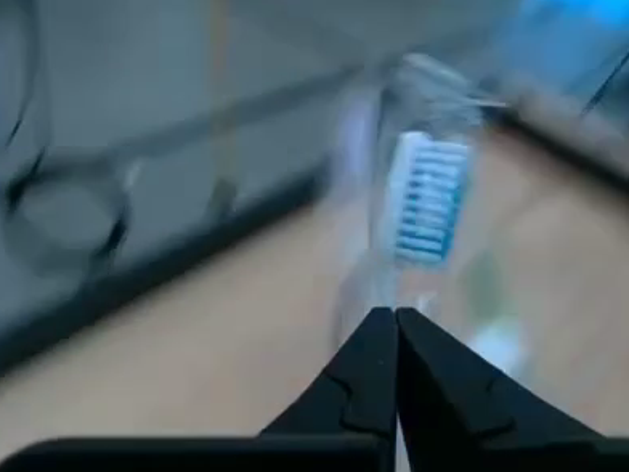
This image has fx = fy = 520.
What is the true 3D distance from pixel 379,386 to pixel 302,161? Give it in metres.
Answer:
1.97 metres
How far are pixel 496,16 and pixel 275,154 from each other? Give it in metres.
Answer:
3.04 metres
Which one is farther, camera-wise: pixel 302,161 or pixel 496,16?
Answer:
pixel 496,16
